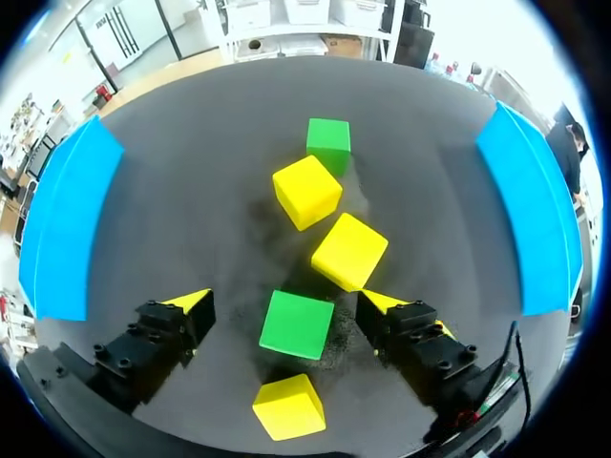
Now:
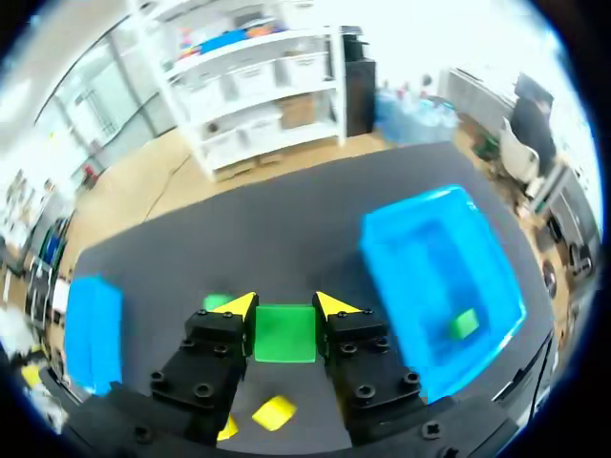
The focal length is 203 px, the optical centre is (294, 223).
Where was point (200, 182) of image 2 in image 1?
hidden
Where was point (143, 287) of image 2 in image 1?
[156, 137]
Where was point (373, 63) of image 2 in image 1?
[430, 33]
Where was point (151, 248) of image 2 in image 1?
[183, 96]
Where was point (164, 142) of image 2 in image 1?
[188, 64]
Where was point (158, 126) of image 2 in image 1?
[184, 50]
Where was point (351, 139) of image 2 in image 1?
hidden
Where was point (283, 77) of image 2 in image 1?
[338, 15]
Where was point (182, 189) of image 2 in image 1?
hidden
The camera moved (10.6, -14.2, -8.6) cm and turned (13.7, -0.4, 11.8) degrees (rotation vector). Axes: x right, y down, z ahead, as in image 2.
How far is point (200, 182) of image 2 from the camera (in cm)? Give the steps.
Same point in image 1: hidden, so can't triangulate
Estimated depth ~ 156.0 cm
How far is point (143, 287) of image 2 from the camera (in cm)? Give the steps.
Same point in image 1: (156, 137)
Lens distortion: too large to triangulate
Estimated depth ~ 28.7 cm
